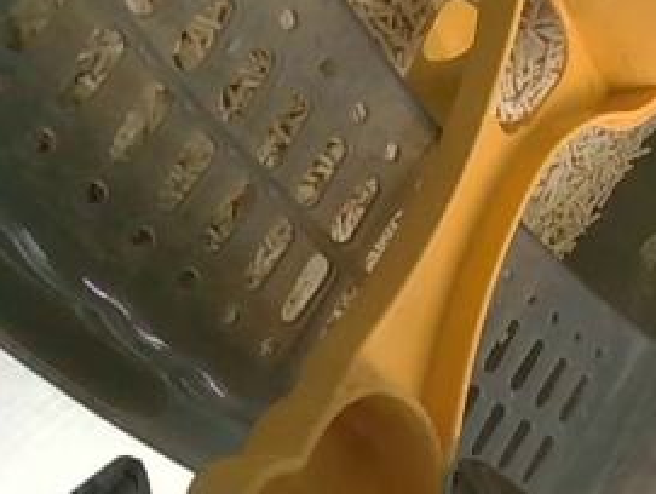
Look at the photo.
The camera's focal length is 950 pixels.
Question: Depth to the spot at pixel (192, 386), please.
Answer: 0.150 m

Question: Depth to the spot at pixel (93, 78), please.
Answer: 0.124 m

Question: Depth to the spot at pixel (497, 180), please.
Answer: 0.172 m

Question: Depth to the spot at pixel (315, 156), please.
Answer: 0.150 m

